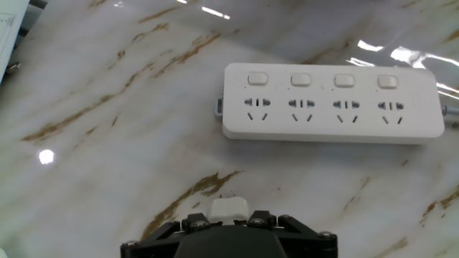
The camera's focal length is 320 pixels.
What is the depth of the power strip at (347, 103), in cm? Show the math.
Physical size: about 20.6 cm
Edges: (224, 100), (440, 106)
Apparent size = sqrt((440 - 224)^2 + (106 - 100)^2) = 216 px
Depth = focal length * physical size / apparent size = 320 * 20.6 / 216 = 30.5 cm
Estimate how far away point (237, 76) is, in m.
0.32
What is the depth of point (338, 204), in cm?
30.6
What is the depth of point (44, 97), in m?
0.34
